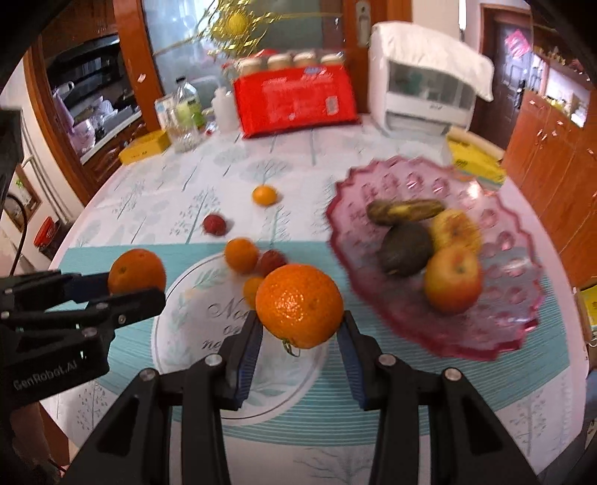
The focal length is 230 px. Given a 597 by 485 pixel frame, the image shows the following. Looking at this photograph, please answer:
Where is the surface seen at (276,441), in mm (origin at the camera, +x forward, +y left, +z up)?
(153, 20, -164)

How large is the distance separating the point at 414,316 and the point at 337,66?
547mm

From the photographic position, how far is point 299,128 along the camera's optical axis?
500 millimetres

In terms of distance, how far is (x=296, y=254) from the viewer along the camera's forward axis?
274mm

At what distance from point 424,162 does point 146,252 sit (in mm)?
342

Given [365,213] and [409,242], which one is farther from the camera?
[365,213]

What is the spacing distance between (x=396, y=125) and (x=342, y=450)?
596 mm

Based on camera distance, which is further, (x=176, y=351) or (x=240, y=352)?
(x=176, y=351)

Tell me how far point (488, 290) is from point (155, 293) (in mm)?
321

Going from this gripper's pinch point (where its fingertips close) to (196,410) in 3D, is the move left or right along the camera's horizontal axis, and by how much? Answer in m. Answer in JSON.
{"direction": "left", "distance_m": 0.031}

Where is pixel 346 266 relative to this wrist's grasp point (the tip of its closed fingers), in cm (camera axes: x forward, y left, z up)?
(4.9, -3.6, 2.9)

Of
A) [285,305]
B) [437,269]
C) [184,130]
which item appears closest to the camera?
[285,305]

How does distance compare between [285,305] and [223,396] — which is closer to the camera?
[223,396]

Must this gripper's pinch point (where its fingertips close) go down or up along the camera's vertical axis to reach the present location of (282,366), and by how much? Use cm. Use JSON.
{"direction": "down", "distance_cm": 6.7}

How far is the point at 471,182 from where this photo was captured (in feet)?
0.81

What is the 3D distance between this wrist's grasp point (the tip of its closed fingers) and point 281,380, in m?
0.10

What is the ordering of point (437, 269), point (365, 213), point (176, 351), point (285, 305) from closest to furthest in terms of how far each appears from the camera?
1. point (285, 305)
2. point (437, 269)
3. point (176, 351)
4. point (365, 213)

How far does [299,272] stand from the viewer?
0.347 ft

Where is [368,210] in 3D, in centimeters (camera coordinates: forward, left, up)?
(20.7, -6.5, 4.4)

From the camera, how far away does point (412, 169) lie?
27.6 cm

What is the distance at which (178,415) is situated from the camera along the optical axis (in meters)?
0.16

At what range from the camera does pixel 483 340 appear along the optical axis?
13.8cm

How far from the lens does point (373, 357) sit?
0.254 ft

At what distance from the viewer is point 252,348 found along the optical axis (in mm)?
89

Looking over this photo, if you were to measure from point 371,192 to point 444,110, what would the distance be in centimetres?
35.6

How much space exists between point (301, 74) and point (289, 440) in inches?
24.52

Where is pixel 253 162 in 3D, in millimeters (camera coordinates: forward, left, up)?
(413, 90, 184)
